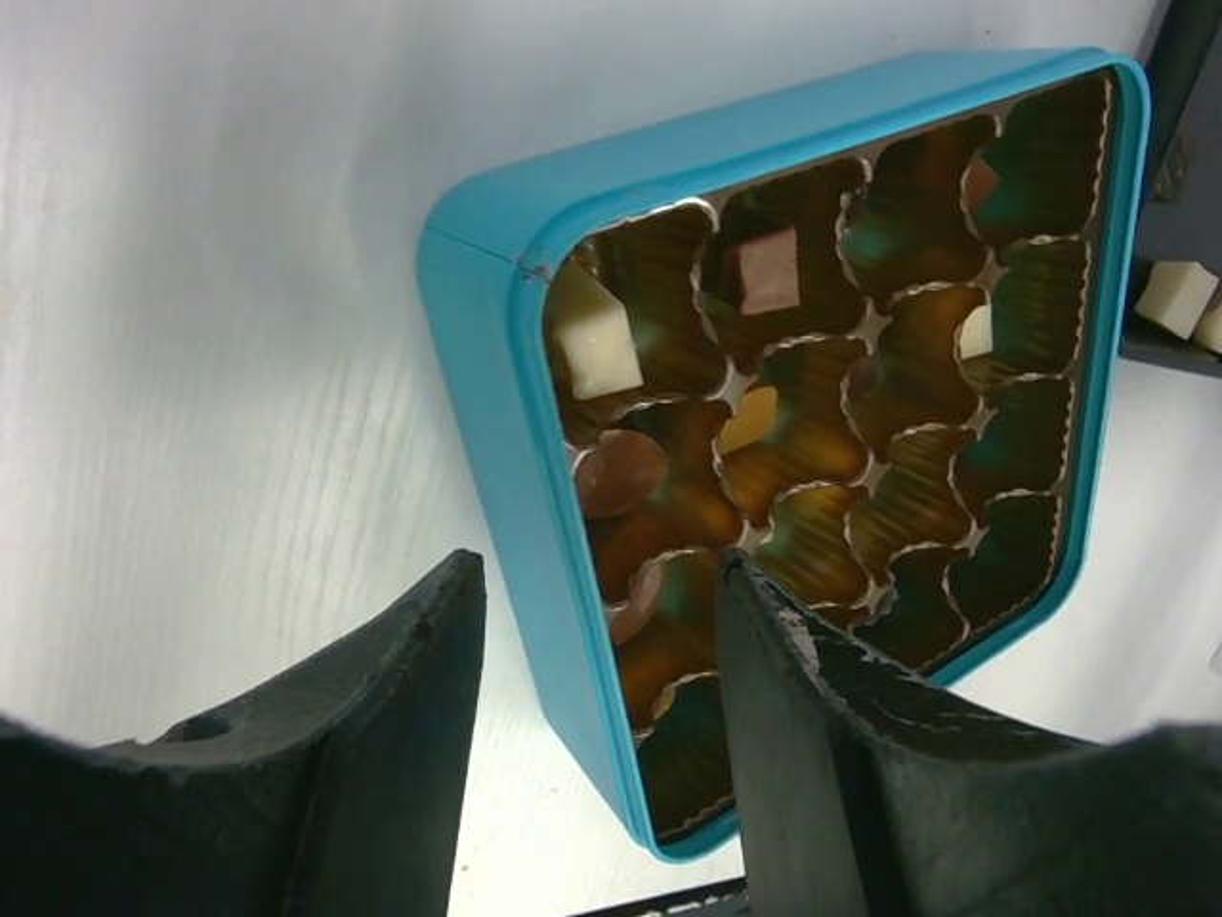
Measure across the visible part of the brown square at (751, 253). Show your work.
Real span ≈ 2.3 cm
Opposite edges: (751, 211), (751, 314)
Apparent span = 314 - 211 = 103 px
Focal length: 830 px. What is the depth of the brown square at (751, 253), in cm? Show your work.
Depth = focal length × real span / apparent span = 830 × 2.3 / 103 = 18.5 cm
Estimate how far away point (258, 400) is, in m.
0.180
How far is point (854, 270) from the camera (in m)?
0.214
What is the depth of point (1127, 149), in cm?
21.5
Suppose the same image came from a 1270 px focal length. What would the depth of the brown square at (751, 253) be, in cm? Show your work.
Depth = focal length × real span / apparent span = 1270 × 2.3 / 103 = 28.4 cm
